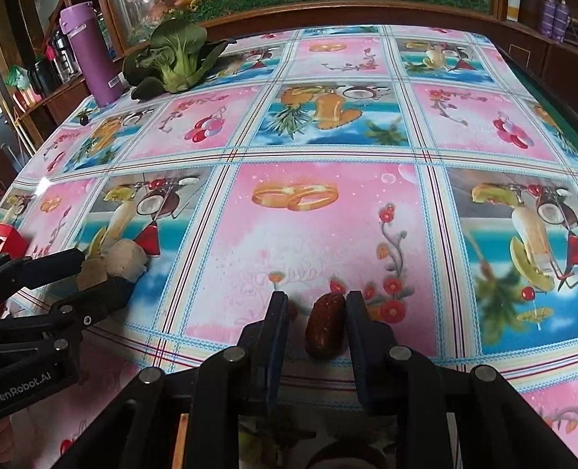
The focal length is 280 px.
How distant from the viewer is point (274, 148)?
0.209 m

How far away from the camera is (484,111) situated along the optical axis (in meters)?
0.209

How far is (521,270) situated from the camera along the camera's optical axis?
0.380ft

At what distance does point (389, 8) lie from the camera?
2.569 feet

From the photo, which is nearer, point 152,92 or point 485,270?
point 485,270

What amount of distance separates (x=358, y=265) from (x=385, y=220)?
0.111 feet

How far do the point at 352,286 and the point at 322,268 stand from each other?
0.059 ft

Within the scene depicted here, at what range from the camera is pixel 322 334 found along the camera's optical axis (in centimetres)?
11.1

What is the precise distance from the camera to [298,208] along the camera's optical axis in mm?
169

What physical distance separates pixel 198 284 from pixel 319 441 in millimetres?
99

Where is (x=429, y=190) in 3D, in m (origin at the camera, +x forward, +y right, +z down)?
(0.161, 0.087, -0.027)

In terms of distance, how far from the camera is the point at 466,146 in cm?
18.1

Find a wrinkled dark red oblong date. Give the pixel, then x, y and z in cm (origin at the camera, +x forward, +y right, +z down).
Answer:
(325, 324), at (11.3, 1.5, 3.7)

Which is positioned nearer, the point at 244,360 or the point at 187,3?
the point at 244,360

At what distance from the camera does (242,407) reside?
6.7 cm

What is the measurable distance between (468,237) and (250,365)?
130 mm

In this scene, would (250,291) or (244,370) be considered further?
(250,291)

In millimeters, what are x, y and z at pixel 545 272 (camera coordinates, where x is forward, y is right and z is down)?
(110, 143, 23)
